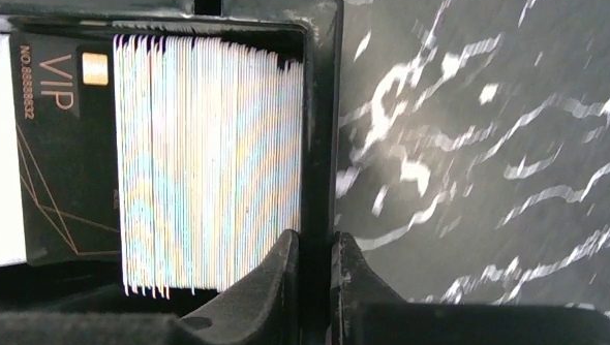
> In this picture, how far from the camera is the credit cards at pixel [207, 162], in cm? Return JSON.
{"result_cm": 16}
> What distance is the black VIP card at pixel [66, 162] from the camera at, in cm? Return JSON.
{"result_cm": 17}
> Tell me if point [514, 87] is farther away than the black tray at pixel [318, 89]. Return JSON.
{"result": true}
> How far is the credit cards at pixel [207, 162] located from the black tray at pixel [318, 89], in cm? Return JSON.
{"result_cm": 5}
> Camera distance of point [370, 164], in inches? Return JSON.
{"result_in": 8}
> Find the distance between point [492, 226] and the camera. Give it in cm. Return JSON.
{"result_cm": 21}
